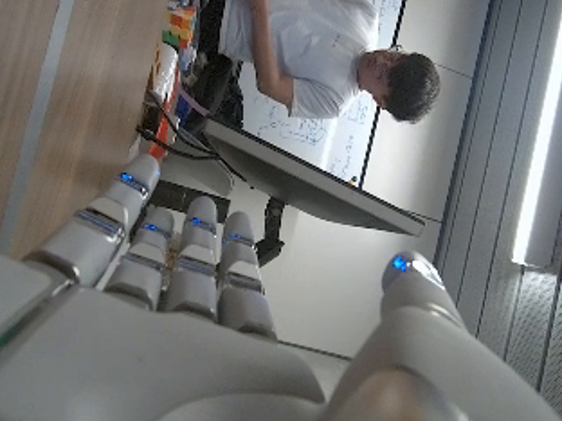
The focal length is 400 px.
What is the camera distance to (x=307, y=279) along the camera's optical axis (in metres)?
2.360

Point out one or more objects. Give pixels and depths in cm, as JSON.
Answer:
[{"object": "person", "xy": [316, 63], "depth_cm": 136.7}]

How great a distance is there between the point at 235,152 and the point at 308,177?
116 mm

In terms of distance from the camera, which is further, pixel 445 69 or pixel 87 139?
pixel 445 69

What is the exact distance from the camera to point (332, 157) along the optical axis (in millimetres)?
2119

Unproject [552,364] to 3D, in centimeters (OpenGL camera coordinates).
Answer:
(106.1, -55.9, -158.2)

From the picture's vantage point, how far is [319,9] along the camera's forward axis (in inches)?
52.80

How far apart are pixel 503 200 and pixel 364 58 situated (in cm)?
116.4

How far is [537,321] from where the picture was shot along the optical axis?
1.694 m

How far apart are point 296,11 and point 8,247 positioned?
4.194ft

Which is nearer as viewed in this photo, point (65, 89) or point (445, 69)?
point (65, 89)

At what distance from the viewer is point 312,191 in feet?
2.039

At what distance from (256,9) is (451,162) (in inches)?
65.67

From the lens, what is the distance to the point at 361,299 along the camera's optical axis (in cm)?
241.7

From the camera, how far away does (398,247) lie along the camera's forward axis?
2.458m

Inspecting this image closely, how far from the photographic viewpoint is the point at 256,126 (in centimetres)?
203.3

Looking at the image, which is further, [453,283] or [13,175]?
[453,283]

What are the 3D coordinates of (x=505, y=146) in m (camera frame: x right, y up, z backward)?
(1.173, 0.308, -2.125)
